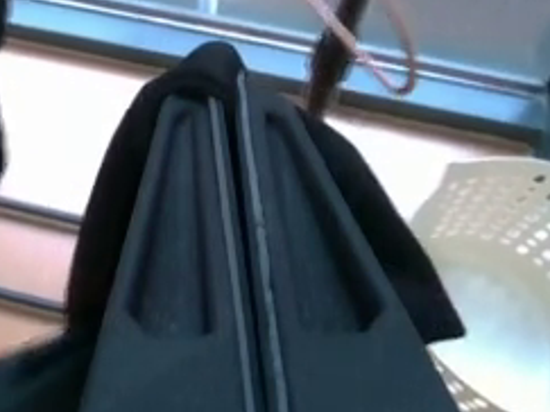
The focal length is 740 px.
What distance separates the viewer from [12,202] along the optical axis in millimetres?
1168

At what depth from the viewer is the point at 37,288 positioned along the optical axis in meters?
1.144

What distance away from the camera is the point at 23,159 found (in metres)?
1.201

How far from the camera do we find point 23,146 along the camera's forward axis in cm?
121.4
